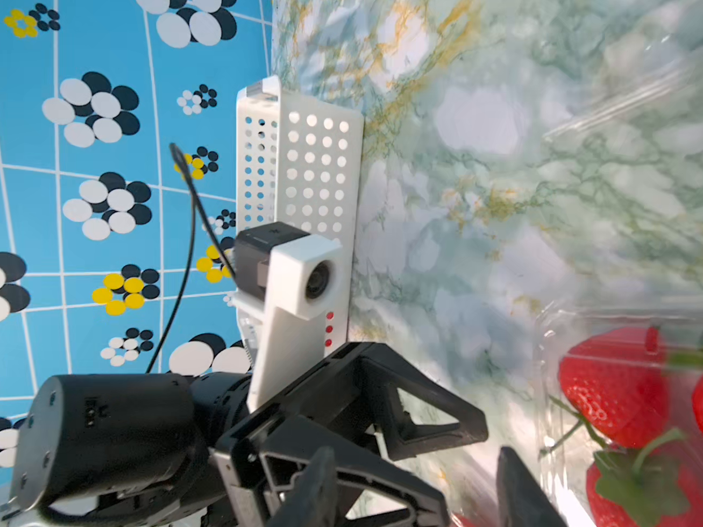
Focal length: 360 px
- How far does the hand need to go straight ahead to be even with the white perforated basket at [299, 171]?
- Around 25.4 centimeters.
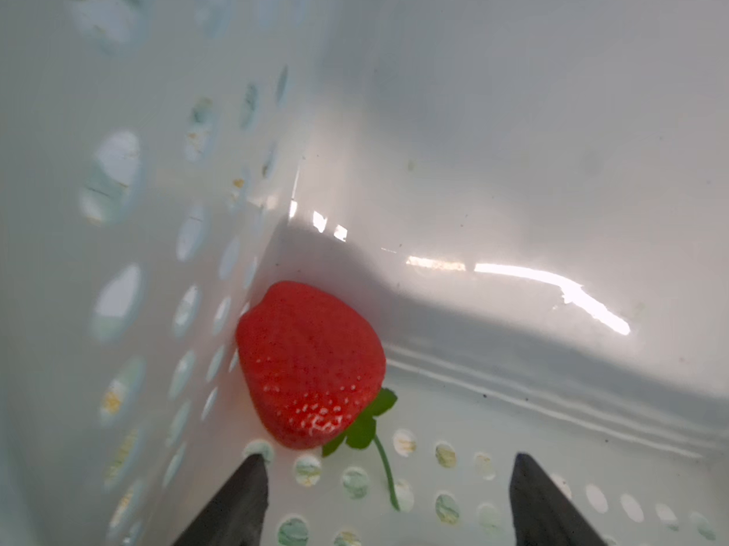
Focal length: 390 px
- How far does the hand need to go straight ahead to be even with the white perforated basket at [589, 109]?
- Around 4.1 centimeters.
